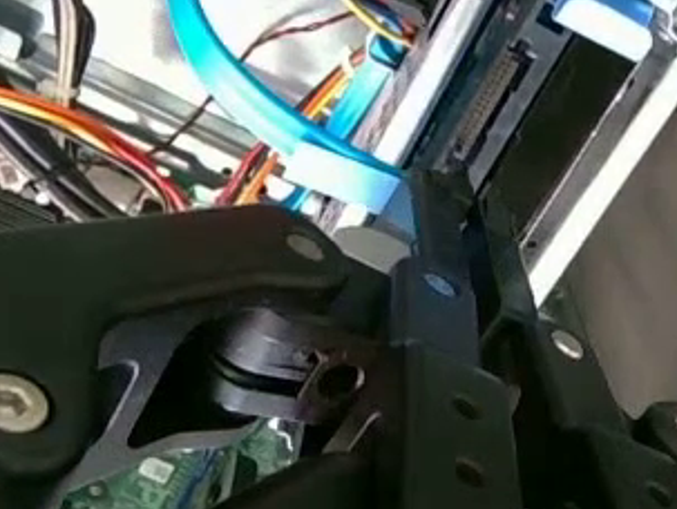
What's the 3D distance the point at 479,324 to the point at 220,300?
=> 4.4 centimeters.
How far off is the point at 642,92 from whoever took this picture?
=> 16.1 centimeters.
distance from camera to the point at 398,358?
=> 9.8 centimeters.
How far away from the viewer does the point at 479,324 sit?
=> 12.7 centimeters.
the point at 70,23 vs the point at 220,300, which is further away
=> The point at 70,23.
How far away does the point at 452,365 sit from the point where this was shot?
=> 9.9 centimeters.
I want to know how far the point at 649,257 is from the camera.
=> 27.3 centimeters.
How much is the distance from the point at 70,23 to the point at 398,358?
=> 19.6 centimeters.
